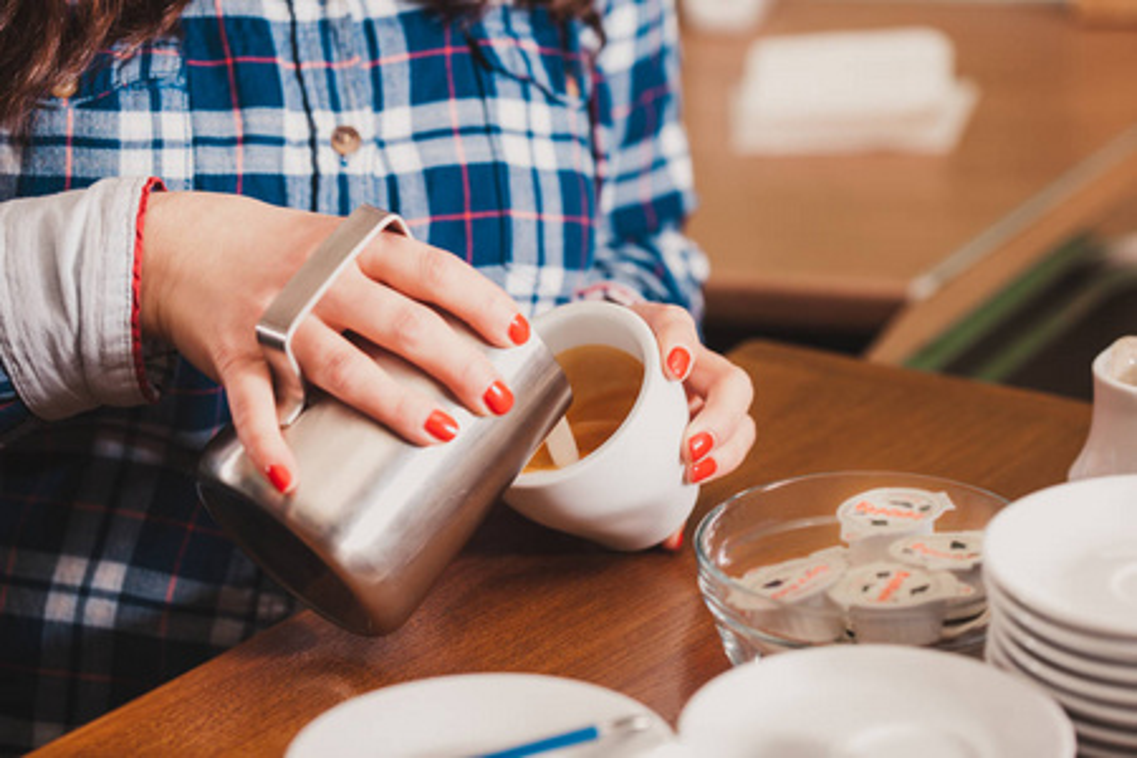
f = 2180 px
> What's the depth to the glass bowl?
71.7 centimeters
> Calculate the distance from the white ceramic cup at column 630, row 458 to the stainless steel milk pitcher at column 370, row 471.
10.6 centimeters
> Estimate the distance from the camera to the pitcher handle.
68.5 centimeters
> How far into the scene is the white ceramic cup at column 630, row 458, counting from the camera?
76.4 centimeters
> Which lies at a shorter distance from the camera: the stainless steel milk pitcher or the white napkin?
the stainless steel milk pitcher
